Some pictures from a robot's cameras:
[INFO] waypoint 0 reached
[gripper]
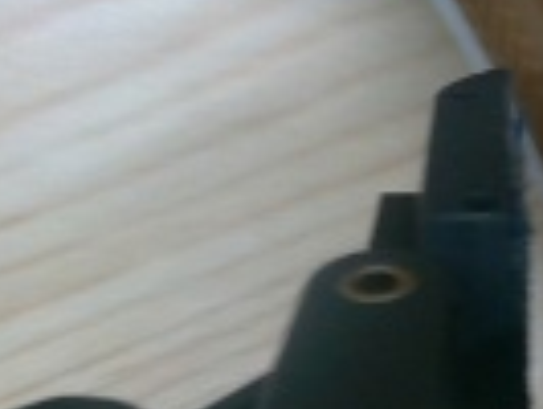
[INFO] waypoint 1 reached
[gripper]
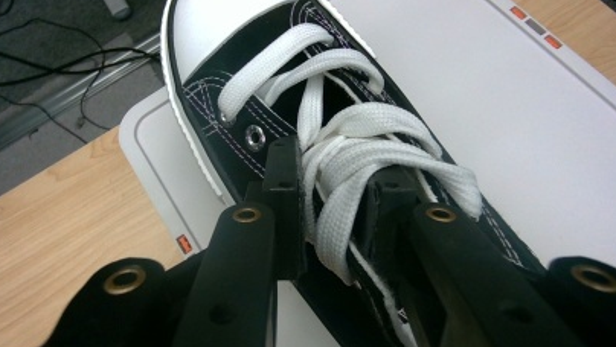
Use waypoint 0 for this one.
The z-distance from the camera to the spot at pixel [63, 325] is 16.1 centimetres.
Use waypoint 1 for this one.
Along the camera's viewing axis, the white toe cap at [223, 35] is 13.7 centimetres out.
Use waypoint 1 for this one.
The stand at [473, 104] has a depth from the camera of 18.7 centimetres.
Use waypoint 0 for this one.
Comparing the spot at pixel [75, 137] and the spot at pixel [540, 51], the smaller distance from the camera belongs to the spot at pixel [540, 51].
